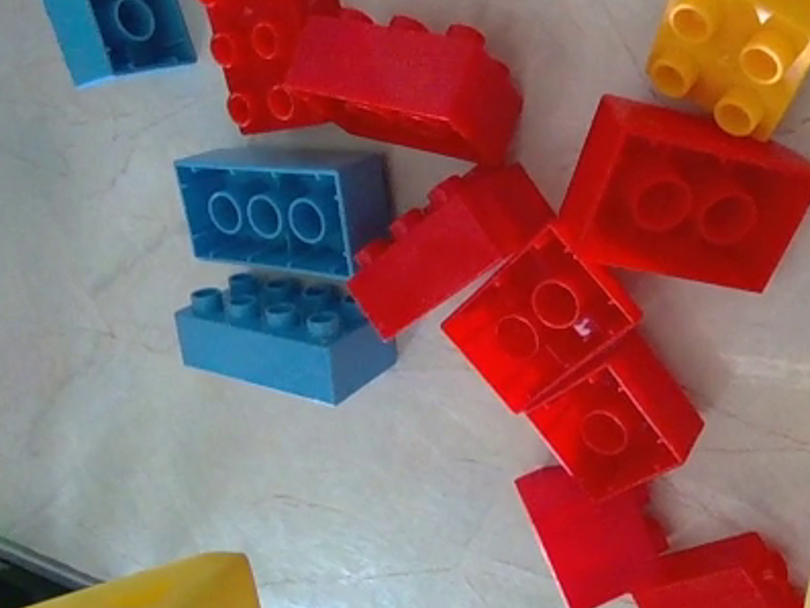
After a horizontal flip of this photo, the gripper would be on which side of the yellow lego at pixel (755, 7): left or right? Right.
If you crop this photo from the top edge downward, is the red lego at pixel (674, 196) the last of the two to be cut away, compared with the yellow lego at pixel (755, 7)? Yes.
